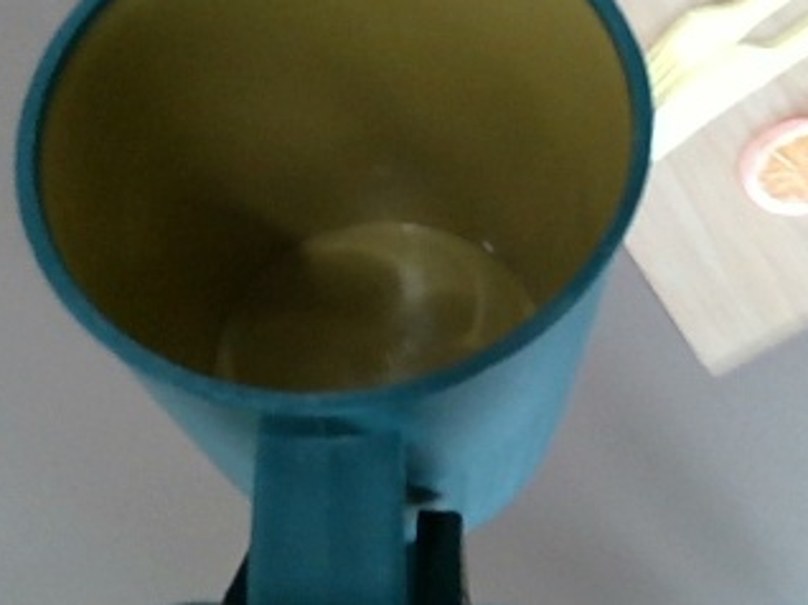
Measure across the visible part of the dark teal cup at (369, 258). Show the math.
Physical span ≈ 7.3 cm
Edge pixels: (144, 381), (649, 107)
Span in pixels = sqrt((649 - 144)^2 + (381 - 107)^2) = 575 px
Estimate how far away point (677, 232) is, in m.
0.54
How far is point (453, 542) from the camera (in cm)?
14.7
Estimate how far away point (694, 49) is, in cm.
47.4
